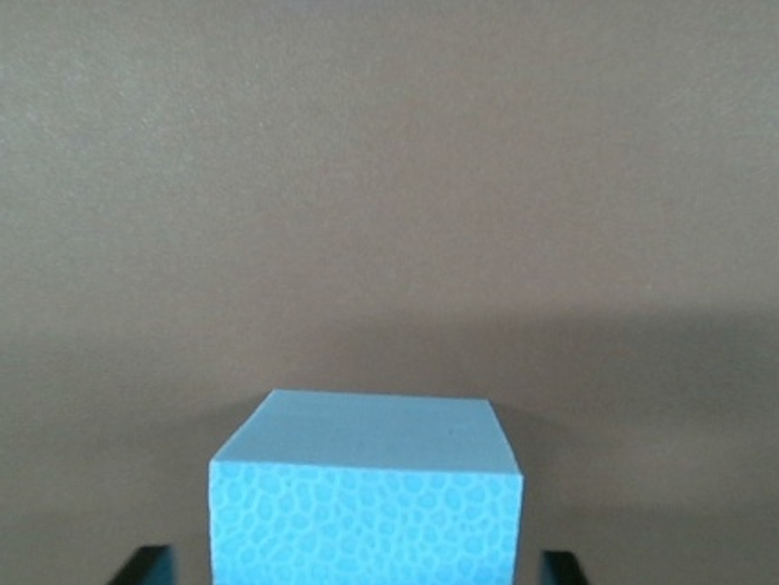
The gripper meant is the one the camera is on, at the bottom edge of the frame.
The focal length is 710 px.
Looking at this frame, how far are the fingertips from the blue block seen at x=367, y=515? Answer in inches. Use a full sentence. The distance separating the blue block seen at x=367, y=515 from the fingertips is 1.6 inches.
